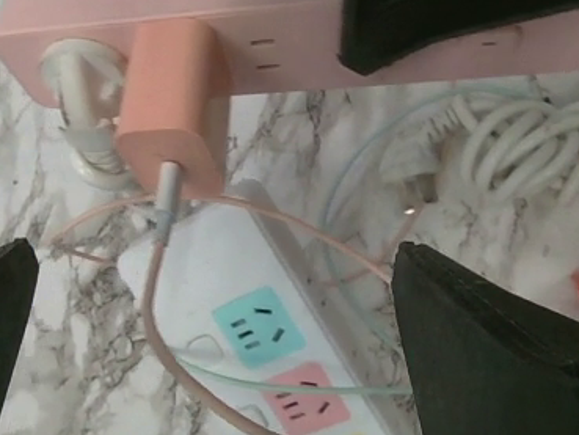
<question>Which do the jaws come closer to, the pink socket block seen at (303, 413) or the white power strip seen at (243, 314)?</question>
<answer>the white power strip</answer>
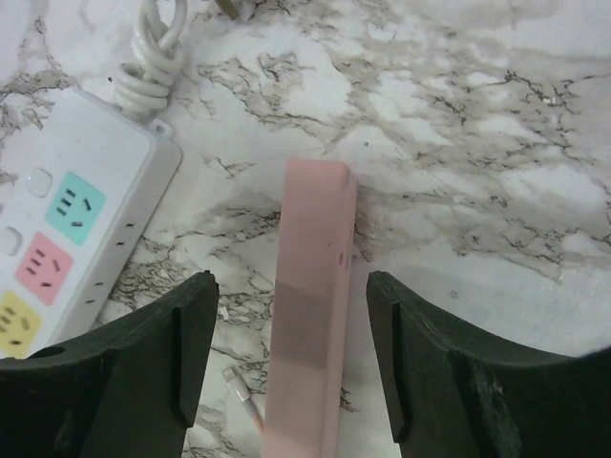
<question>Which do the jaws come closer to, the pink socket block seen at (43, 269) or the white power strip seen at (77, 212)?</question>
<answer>the white power strip</answer>
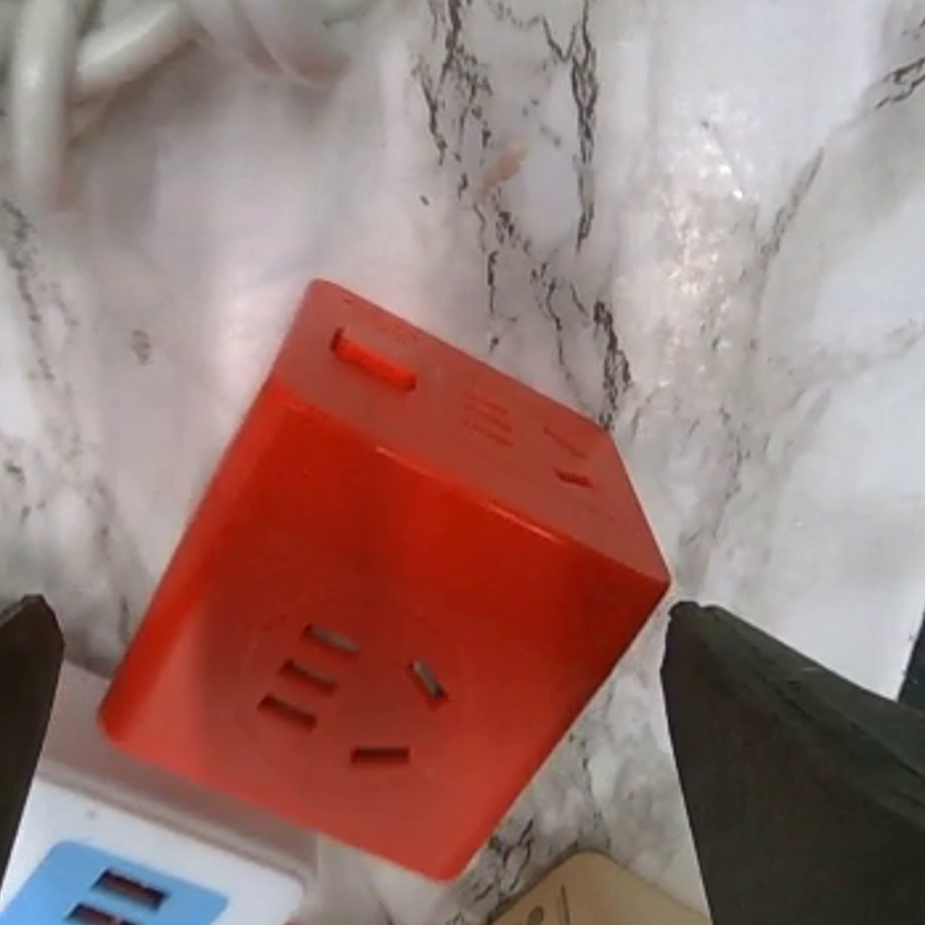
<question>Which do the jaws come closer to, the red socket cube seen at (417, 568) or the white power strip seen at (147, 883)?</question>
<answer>the red socket cube</answer>
